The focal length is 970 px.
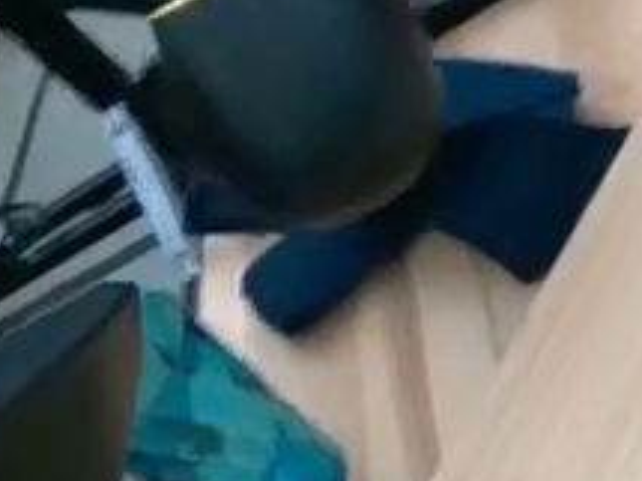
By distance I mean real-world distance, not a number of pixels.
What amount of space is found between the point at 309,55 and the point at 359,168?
1.95 inches

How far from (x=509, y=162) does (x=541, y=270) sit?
2.63 inches

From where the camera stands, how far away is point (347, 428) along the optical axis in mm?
593

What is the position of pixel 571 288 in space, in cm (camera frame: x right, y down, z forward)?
(9.4, 1.7, 36.2)

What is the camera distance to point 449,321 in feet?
1.934

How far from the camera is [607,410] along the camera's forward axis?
1.071 ft

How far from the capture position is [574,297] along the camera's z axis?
359mm

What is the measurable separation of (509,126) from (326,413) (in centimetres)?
21.0

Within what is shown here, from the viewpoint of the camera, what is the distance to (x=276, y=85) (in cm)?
36.6

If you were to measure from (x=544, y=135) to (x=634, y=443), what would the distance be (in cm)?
24.3

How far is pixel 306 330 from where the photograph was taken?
2.177 ft

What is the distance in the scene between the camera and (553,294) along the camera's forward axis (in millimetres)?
366

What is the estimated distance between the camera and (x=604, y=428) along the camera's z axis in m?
0.324

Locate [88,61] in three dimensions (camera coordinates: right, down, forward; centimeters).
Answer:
(-18.3, -14.1, 75.6)

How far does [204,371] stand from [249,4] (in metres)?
0.207

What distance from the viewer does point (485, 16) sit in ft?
2.406

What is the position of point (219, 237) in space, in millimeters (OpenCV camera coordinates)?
(-80, -4, 779)
